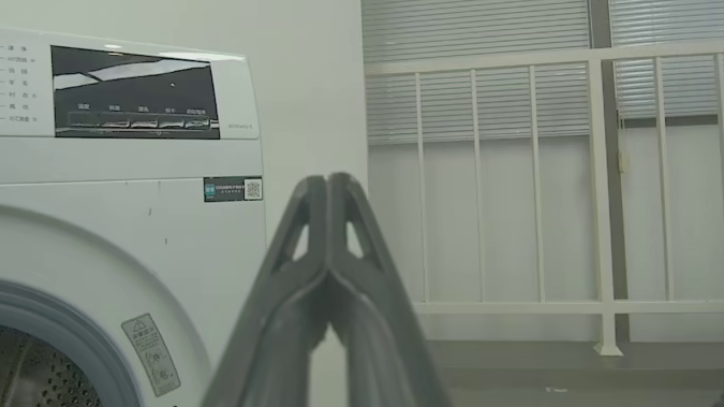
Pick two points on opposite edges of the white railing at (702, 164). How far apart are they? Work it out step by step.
Physical size ≈ 83.0 cm
Edge pixels: (695, 42), (712, 312)
Size in pixels = sqrt((712 - 695)^2 + (312 - 42)^2) = 271 px
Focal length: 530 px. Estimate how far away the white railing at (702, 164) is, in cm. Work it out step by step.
Depth = focal length * physical size / size in pixels = 530 * 83.0 / 271 = 162.3 cm
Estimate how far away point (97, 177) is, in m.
0.463
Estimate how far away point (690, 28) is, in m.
1.623
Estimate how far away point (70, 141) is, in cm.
45.3
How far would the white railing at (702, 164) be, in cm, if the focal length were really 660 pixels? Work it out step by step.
Depth = focal length * physical size / size in pixels = 660 * 83.0 / 271 = 202.1 cm
